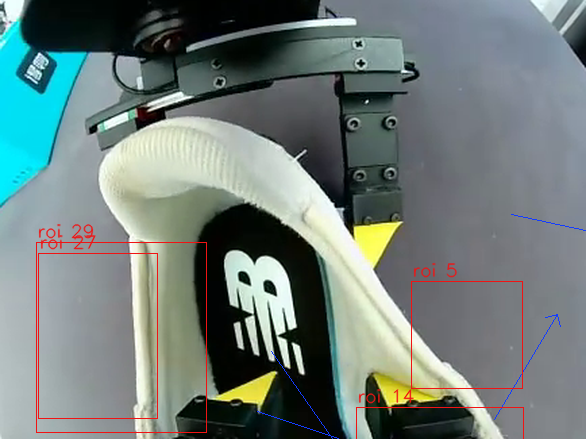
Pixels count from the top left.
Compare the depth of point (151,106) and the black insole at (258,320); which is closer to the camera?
Point (151,106).

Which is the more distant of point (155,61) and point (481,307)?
Point (481,307).

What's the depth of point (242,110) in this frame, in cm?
19.7 centimeters.

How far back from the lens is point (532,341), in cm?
12.7 centimeters.

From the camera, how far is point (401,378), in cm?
8.2 centimeters.

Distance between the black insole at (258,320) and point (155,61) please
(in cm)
12.3 centimeters.

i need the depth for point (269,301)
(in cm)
12.5 centimeters.

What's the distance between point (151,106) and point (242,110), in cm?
10.0 centimeters.

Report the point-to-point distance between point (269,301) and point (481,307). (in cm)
12.6 centimeters.

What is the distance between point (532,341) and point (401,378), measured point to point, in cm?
13.2 centimeters.

